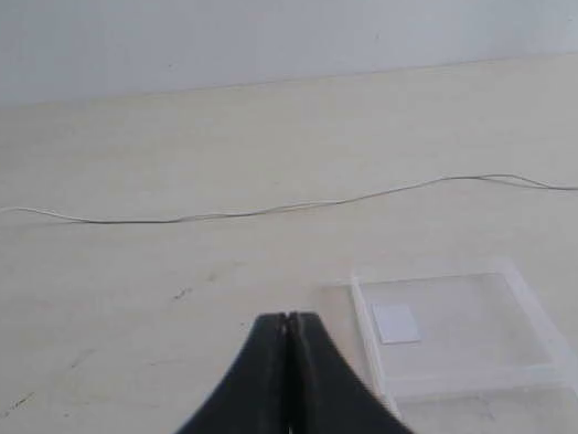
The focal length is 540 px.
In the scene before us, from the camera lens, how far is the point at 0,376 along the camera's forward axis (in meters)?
0.330

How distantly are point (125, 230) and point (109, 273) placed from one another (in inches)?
1.99

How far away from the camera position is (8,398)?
0.318 meters

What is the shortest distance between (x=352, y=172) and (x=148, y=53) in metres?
0.292

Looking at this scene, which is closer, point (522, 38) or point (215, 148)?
point (215, 148)

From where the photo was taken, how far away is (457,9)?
64.9cm

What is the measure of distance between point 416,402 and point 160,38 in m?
0.483

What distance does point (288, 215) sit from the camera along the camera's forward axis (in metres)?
0.447

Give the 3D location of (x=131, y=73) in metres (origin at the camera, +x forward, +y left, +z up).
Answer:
(0.632, 0.184, 0.168)

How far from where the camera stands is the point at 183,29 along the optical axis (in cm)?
61.0

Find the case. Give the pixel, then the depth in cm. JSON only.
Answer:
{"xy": [471, 342], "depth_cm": 33.7}

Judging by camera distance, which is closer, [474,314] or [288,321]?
[288,321]

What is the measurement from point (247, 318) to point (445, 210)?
192mm

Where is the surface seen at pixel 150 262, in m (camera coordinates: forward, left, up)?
(0.407, 0.104, -0.034)

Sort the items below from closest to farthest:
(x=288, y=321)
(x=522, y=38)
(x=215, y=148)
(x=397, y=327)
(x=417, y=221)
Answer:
(x=288, y=321)
(x=397, y=327)
(x=417, y=221)
(x=215, y=148)
(x=522, y=38)

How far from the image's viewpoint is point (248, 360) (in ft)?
0.308

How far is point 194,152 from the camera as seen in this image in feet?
1.762

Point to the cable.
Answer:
(260, 212)

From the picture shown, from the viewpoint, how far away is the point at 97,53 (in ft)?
2.008
